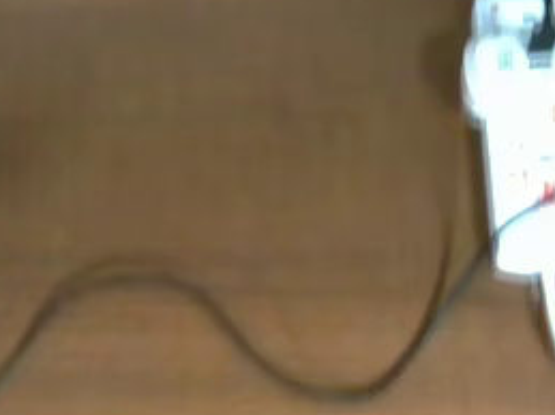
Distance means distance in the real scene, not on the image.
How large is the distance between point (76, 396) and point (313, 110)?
10.78 inches

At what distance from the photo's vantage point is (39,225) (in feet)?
1.72

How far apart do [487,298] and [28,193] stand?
1.142ft

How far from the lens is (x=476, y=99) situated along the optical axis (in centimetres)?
47.5

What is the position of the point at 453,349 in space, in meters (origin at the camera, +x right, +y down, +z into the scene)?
(0.114, 0.094, 0.466)

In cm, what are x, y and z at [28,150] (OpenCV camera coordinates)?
(-20.1, -4.6, 54.8)

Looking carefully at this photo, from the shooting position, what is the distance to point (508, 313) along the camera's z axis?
471mm

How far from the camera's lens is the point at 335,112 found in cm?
53.5

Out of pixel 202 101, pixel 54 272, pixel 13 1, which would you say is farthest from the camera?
pixel 13 1

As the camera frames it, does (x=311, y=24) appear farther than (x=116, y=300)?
Yes

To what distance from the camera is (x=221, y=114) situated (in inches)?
21.39

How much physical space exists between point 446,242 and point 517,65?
0.13 m

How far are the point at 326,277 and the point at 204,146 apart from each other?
5.47 inches

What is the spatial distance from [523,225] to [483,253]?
35 mm

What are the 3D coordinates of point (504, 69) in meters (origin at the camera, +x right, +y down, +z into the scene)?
(0.148, -0.090, 0.467)

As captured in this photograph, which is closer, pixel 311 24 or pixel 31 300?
pixel 31 300

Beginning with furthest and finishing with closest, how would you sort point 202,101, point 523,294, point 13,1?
point 13,1 → point 202,101 → point 523,294

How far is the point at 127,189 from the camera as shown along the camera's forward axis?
52.8 cm

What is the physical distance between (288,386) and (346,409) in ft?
0.13

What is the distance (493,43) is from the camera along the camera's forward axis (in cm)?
47.4

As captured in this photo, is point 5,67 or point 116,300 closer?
point 116,300

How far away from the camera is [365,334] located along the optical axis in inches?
18.66

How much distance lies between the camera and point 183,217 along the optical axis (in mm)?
516
